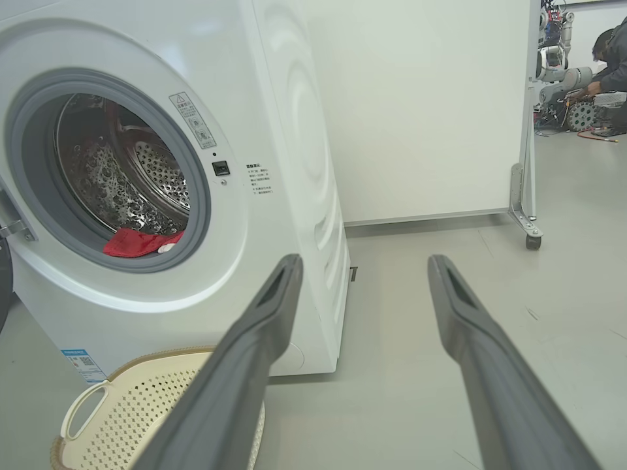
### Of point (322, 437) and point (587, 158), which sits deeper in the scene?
point (587, 158)

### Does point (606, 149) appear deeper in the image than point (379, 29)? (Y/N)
Y

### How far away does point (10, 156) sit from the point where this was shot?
549 millimetres

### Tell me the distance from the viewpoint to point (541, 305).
717 millimetres

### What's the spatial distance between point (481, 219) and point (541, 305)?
535 millimetres

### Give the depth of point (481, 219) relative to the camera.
1190 millimetres

